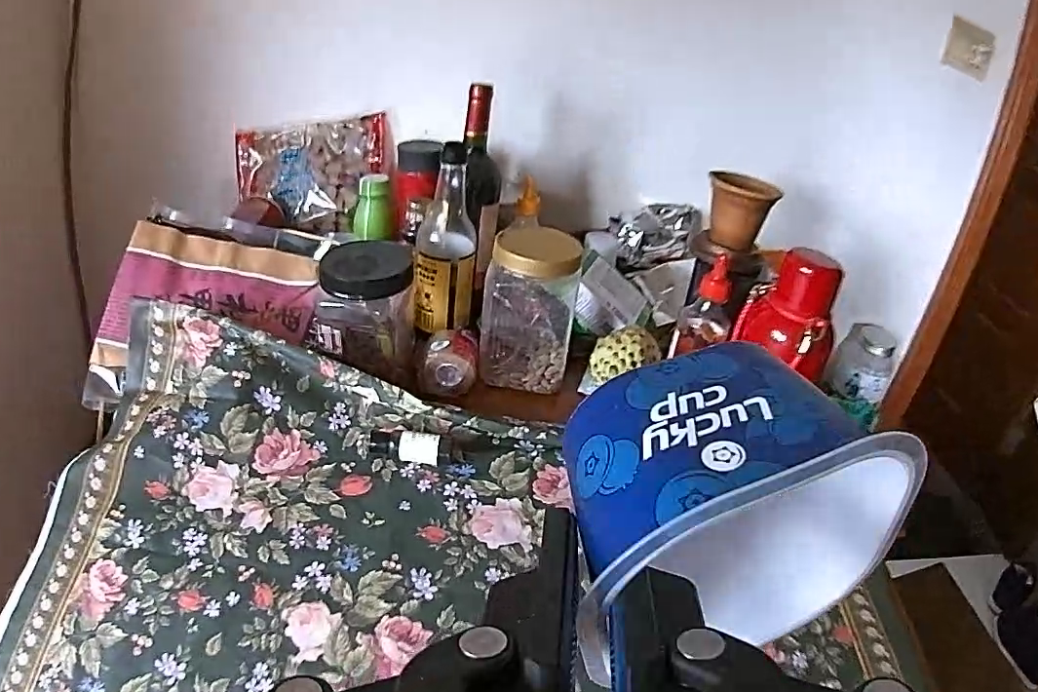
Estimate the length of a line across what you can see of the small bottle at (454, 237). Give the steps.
True span ≈ 6.5 cm
Endpoints: (416, 236), (476, 238)
Span in pixels = √((476 - 416)² + (238 - 236)²) = 60 px
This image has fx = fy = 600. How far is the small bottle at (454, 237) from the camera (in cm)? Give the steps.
Depth = focal length · true span / span in pixels = 600 · 6.5 / 60 = 65.0 cm
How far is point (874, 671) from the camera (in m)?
0.41
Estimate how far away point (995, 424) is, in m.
1.61
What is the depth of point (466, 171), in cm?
59.1
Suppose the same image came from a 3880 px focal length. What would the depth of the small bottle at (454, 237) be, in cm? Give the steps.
Depth = focal length · true span / span in pixels = 3880 · 6.5 / 60 = 420.3 cm
